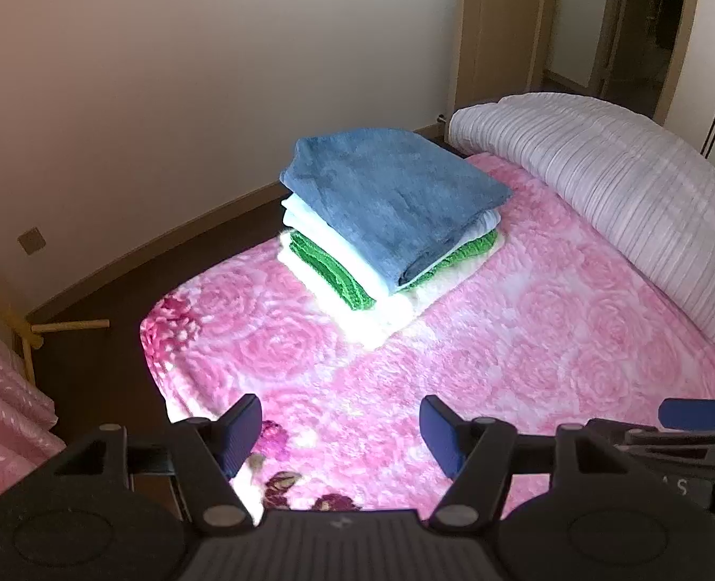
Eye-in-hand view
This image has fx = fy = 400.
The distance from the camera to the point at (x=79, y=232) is 1144 mm.
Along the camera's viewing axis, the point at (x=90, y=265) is 1247 mm out.
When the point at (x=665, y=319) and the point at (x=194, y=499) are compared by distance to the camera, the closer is the point at (x=194, y=499).
